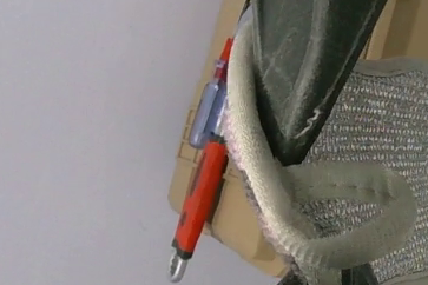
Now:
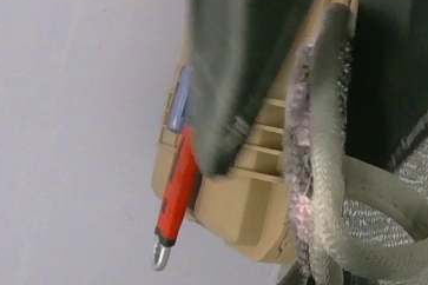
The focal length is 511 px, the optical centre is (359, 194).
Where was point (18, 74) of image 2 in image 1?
[45, 86]
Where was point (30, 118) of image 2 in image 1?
[53, 129]
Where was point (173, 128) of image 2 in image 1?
[194, 144]
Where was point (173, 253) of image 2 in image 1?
[190, 266]
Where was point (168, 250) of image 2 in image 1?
[184, 262]
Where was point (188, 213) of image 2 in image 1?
[205, 227]
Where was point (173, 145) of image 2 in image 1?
[193, 160]
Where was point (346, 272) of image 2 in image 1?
on the gripper
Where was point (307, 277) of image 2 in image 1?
on the gripper
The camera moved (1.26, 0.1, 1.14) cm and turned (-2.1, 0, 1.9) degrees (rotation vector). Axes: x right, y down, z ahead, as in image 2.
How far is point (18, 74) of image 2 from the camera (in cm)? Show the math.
In image 1: (45, 86)
Lens distortion: too large to triangulate
Depth ≈ 47.7 cm
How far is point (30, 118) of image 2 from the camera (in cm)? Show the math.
In image 1: (53, 129)
Lens distortion: too large to triangulate
Depth ≈ 49.2 cm
